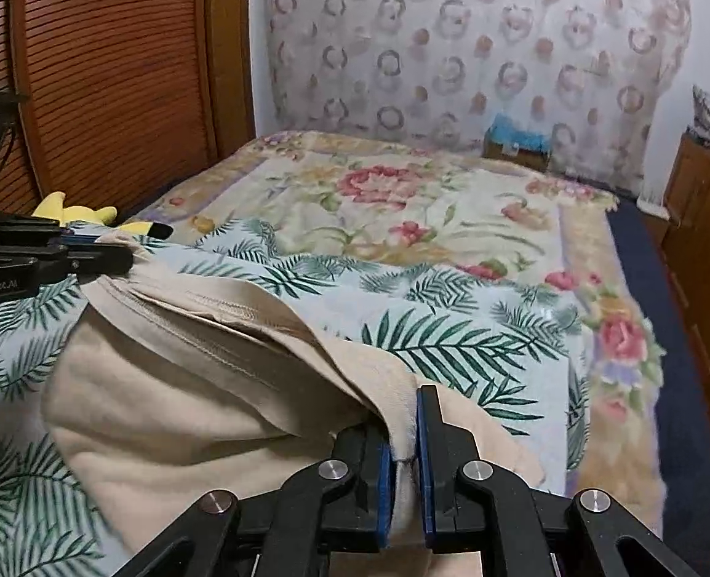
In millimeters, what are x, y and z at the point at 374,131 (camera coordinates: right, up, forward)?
(90, 869, 2064)

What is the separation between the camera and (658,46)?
1.167 metres

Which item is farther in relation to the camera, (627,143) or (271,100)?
(271,100)

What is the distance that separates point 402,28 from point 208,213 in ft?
4.616

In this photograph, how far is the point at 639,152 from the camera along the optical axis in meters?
1.517

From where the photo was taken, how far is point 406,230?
986 millimetres

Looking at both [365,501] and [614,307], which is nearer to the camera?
[365,501]

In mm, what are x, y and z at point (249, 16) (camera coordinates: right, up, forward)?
(-638, 1518, 1768)

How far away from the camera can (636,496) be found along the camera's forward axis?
43.2 cm

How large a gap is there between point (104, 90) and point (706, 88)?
2.449 meters

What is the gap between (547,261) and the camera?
887 mm

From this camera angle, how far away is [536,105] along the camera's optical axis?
5.412ft

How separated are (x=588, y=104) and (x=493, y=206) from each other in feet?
3.470

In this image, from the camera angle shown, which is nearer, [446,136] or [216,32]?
[216,32]

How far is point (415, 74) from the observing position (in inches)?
70.66

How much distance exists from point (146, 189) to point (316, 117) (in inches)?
51.67

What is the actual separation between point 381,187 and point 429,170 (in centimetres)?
23.0

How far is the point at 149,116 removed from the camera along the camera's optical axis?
101.6cm

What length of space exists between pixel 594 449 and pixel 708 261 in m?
1.242

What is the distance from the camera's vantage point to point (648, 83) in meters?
1.301

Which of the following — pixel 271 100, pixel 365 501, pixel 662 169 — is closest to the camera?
pixel 365 501

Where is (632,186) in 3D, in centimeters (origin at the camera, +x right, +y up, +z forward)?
(141.6, 55.5, 163.1)

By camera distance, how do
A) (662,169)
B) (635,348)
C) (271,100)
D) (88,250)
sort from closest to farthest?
(88,250) < (635,348) < (662,169) < (271,100)
